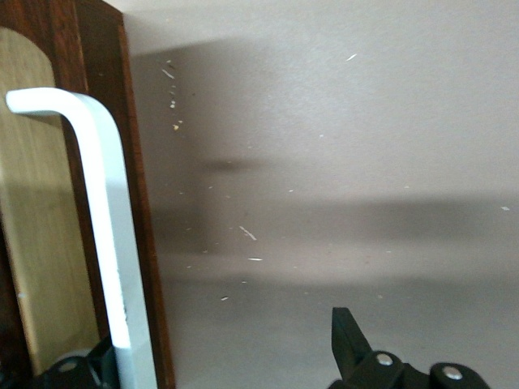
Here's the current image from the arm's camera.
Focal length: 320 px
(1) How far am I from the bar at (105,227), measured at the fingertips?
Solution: Roughly 8.6cm.
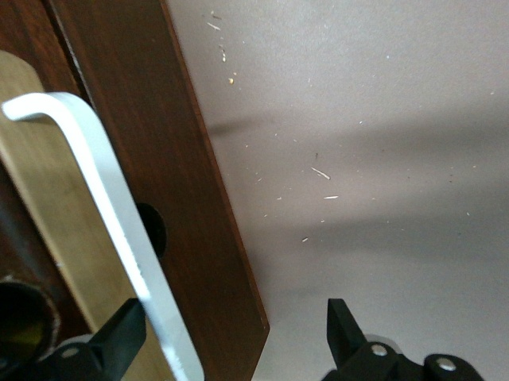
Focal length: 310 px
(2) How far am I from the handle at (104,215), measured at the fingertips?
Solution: Roughly 8.4cm.
